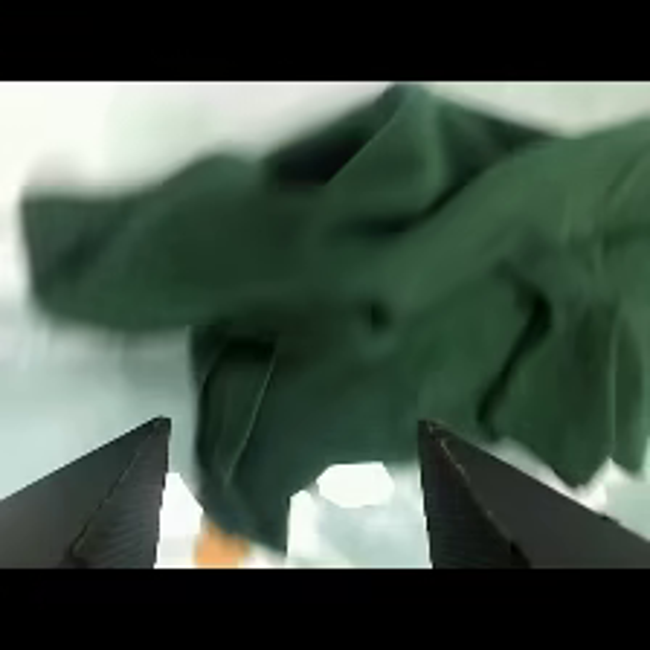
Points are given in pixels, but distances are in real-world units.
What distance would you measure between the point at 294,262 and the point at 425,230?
75mm

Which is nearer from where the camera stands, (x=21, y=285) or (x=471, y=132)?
(x=21, y=285)

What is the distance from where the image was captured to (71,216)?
0.25m

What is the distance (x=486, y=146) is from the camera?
0.35 metres

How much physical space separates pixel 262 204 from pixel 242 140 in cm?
2.7

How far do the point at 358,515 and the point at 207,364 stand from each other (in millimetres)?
151

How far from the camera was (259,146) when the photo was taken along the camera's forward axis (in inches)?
11.18

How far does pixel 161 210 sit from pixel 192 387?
0.08 m

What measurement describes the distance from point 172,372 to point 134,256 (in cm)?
5.5

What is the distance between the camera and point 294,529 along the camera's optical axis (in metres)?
0.37

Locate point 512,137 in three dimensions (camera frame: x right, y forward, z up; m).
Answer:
(0.109, 0.362, 0.103)

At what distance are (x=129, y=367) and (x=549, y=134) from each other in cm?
25.6

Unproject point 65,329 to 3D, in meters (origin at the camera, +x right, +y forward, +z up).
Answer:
(-0.090, 0.263, 0.003)

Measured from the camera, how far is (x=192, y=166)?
0.27 metres

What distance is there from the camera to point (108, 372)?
10.98 inches

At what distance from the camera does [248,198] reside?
0.929 ft

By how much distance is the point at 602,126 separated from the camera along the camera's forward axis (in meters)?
0.40

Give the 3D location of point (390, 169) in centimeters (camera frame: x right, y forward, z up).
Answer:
(4.0, 31.6, 7.5)

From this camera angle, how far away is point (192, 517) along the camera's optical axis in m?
0.33
